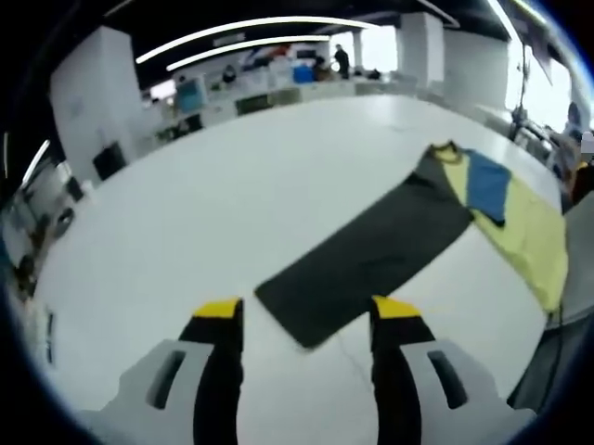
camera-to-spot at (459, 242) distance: 20.4 centimeters
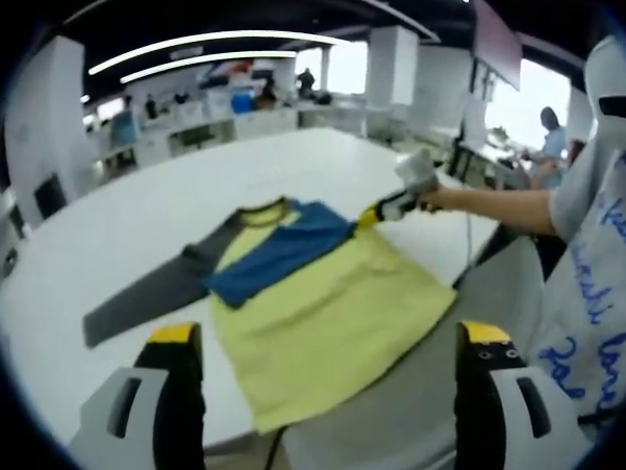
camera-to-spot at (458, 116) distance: 324.0 centimeters
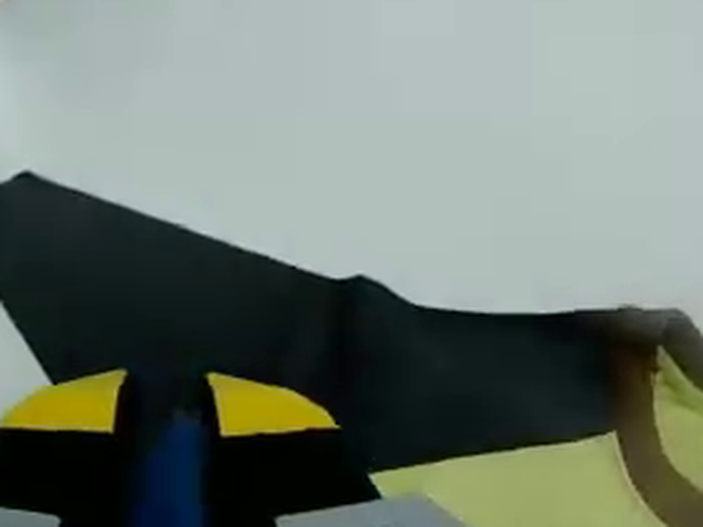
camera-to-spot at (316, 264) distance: 28.2 centimeters
